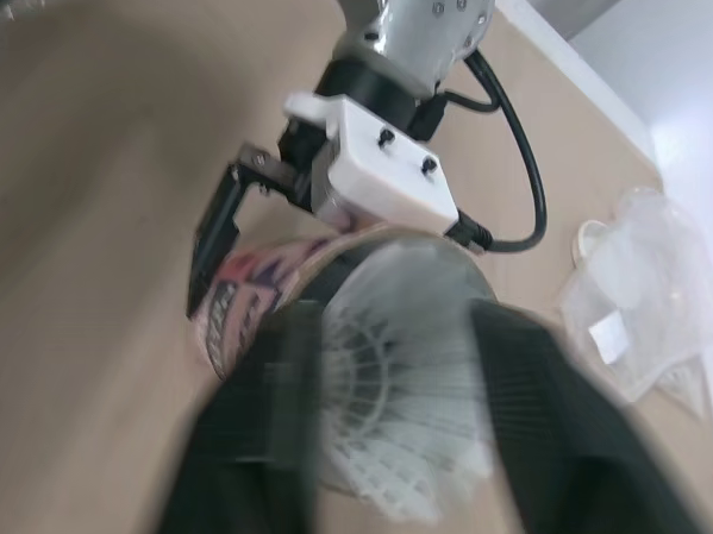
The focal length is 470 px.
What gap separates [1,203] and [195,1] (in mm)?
189

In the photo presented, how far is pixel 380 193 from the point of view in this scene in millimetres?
143

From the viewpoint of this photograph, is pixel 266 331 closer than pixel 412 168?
Yes

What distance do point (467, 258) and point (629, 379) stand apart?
0.41m

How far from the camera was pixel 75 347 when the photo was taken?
0.20m

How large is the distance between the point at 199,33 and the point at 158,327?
0.647 ft

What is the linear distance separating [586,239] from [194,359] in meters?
0.41

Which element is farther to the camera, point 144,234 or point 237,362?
point 144,234

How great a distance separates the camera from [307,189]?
7.43 inches

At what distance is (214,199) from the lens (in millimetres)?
208

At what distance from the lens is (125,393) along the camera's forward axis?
0.20 metres

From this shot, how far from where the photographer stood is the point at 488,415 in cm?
7.9

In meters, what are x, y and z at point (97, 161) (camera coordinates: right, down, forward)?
(-0.132, -0.054, 0.234)

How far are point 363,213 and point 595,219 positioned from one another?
18.17 inches

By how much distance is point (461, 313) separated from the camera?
0.361 ft

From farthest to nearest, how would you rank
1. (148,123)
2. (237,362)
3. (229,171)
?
(148,123)
(229,171)
(237,362)

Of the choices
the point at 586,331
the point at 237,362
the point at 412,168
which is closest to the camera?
the point at 237,362

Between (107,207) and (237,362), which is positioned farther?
(107,207)

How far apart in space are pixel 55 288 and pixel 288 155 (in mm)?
119

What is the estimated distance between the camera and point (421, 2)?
0.633 ft

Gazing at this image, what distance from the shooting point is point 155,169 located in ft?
0.82

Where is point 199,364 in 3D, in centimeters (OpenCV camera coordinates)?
(-7.7, 4.8, 22.7)

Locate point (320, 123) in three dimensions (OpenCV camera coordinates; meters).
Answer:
(-0.013, -0.054, 0.175)
